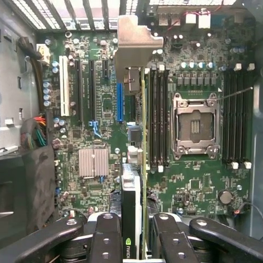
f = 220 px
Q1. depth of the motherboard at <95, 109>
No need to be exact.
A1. 32 cm

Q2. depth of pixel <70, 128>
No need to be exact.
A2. 33 cm

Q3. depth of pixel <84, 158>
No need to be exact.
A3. 32 cm

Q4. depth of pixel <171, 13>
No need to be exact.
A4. 31 cm

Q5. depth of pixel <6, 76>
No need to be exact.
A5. 23 cm

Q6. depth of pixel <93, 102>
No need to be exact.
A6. 32 cm

